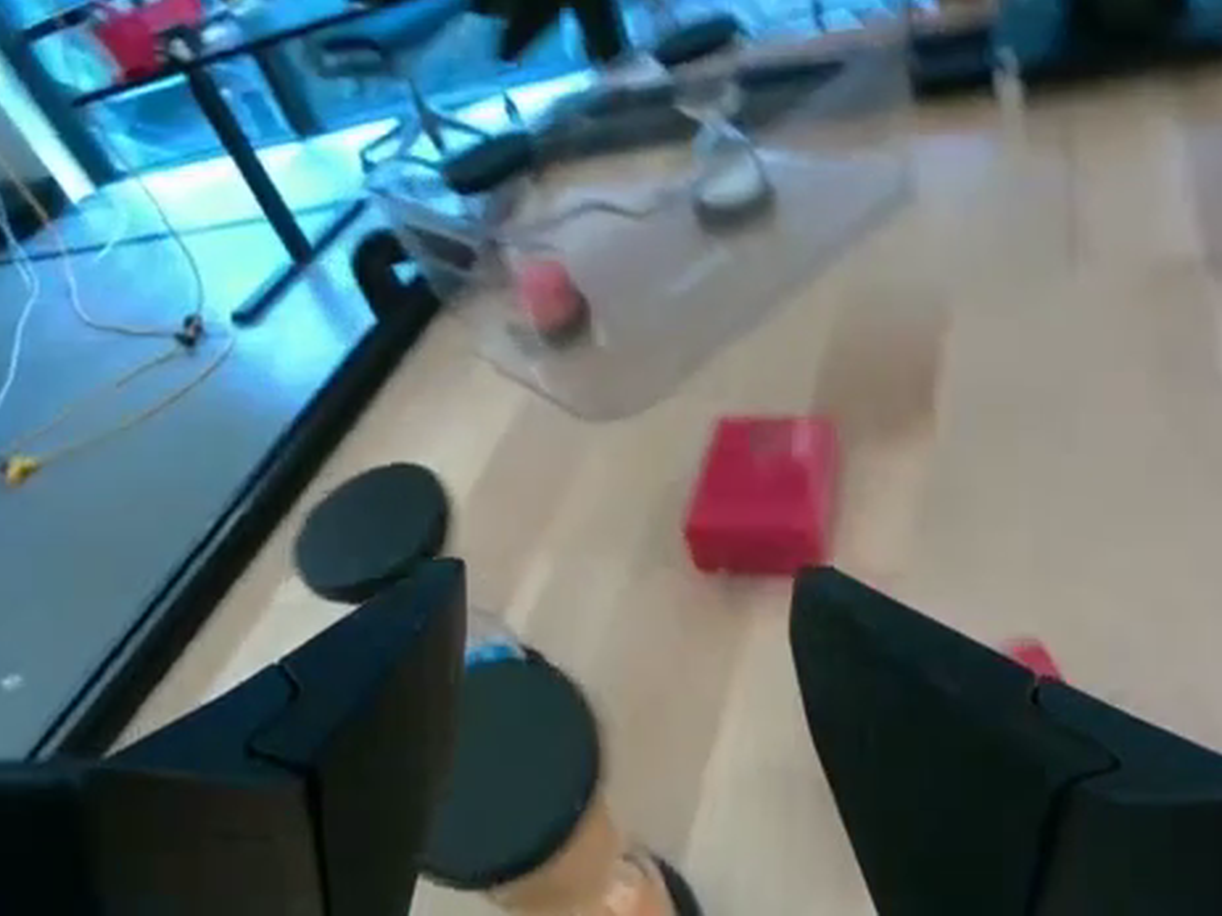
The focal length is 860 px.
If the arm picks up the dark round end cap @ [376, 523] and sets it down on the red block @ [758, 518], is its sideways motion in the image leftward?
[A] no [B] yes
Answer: [A] no
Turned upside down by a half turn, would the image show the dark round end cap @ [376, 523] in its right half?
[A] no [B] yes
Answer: [B] yes
